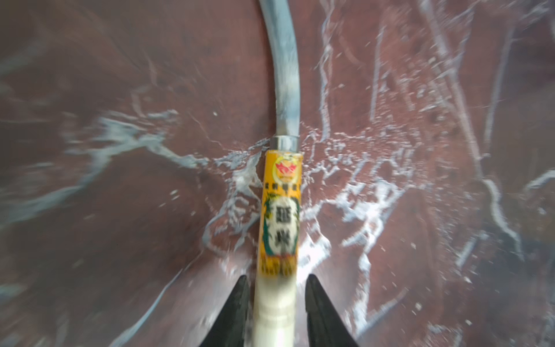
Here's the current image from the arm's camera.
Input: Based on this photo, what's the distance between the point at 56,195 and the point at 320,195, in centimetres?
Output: 13.8 centimetres.
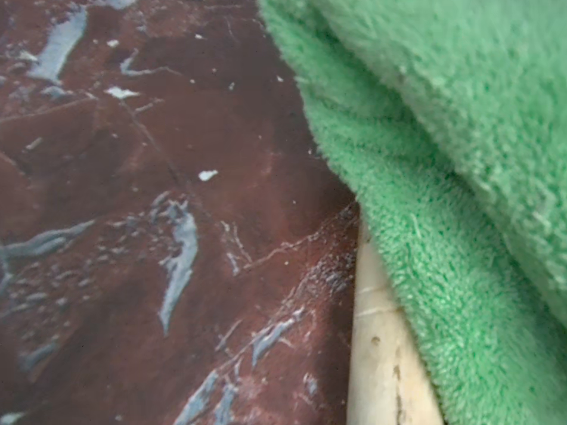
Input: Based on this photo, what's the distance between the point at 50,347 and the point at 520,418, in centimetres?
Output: 11.3 centimetres.
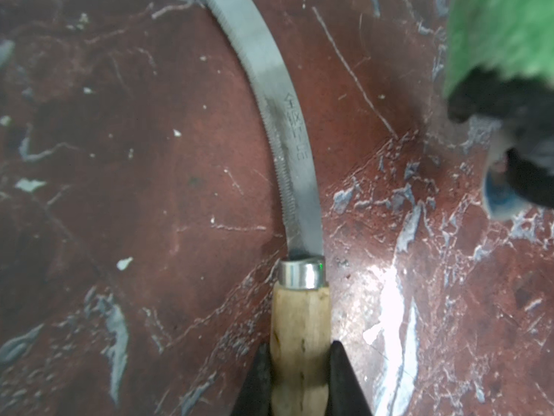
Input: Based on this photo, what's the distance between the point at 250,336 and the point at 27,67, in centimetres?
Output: 12.2 centimetres.
